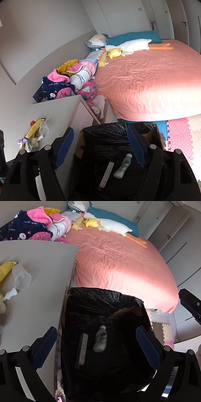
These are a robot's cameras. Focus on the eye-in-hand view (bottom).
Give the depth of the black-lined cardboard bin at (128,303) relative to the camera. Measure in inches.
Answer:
About 15.9 in.
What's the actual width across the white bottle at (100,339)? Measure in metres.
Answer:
About 0.055 m.
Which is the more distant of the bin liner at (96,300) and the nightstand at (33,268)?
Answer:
The bin liner.
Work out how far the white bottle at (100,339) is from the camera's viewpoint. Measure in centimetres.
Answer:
About 42.9 cm.
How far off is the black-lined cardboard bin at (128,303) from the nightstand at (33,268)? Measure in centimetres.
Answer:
About 37.4 cm.
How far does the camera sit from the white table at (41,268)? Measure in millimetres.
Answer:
About 217 mm.
